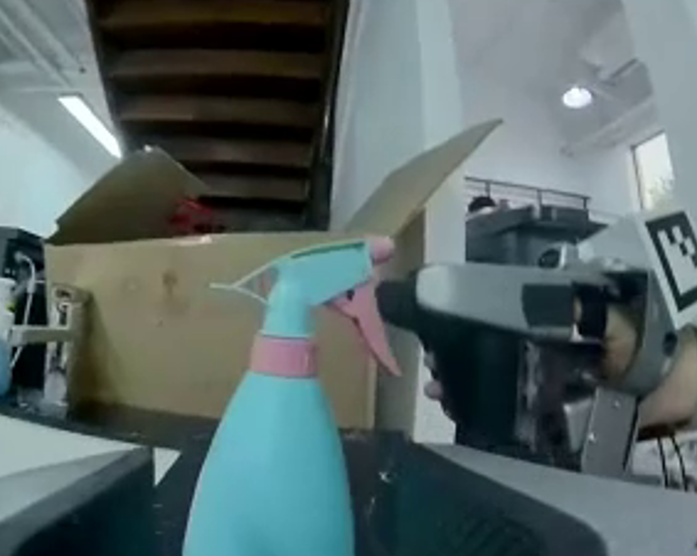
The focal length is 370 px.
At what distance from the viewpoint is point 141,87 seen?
172.5 cm

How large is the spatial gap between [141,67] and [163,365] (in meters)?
1.862

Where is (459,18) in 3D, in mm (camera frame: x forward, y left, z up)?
(2172, -788, 1696)

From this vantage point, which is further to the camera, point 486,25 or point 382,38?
point 486,25

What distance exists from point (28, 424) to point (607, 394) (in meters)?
0.566

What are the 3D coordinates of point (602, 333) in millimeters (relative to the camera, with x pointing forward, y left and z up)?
(181, -133, -29)

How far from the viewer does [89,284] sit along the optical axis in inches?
18.21

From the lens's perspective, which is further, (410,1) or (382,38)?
(382,38)

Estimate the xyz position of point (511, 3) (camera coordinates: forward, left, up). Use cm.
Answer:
(200.4, -109.2, 170.7)

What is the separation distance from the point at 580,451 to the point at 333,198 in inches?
88.53

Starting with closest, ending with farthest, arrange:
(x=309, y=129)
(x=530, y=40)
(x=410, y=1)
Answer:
(x=410, y=1)
(x=309, y=129)
(x=530, y=40)

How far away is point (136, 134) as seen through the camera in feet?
6.369

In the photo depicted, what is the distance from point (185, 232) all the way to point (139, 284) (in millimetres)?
453

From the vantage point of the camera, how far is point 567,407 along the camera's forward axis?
18.1 centimetres

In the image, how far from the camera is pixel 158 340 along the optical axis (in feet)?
1.555

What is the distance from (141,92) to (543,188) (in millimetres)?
3360

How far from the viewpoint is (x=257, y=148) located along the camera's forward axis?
213.2cm

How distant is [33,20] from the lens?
4.708 ft

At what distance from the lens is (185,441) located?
1.293 feet

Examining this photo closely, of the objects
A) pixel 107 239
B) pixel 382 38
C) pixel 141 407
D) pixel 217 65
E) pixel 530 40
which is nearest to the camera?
pixel 141 407

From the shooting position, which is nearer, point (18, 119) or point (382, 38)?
point (382, 38)

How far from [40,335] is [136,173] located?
30.3 cm

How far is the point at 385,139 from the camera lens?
1155mm
